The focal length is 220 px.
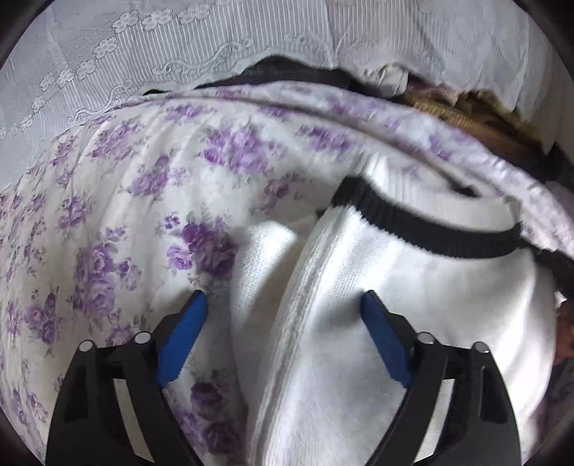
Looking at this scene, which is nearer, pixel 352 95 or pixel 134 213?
pixel 134 213

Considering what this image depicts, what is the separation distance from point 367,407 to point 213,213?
145 mm

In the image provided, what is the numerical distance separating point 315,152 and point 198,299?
6.10 inches

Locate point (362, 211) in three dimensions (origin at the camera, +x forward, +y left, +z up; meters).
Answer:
(0.118, -0.044, 0.013)

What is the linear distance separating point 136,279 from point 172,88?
0.356m

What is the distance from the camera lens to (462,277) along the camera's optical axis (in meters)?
0.116

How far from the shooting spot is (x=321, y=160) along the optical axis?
0.604ft

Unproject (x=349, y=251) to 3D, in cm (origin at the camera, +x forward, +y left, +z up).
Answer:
(10.8, -3.3, -0.8)

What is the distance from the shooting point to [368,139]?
0.650 feet

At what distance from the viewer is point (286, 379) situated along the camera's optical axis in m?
0.079

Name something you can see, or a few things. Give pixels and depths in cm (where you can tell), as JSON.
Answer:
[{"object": "white lace cloth", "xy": [144, 54]}, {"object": "white knit sweater", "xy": [413, 287], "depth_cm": 11.4}, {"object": "floral bedspread", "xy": [126, 215], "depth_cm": 13.1}]

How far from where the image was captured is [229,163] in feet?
0.547

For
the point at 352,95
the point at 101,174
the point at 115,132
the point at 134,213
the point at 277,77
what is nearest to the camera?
the point at 134,213

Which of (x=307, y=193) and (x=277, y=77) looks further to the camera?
(x=277, y=77)

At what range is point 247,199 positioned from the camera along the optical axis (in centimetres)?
15.3

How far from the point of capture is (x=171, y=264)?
4.48 inches

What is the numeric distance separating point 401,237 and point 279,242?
73mm

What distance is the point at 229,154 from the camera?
171mm
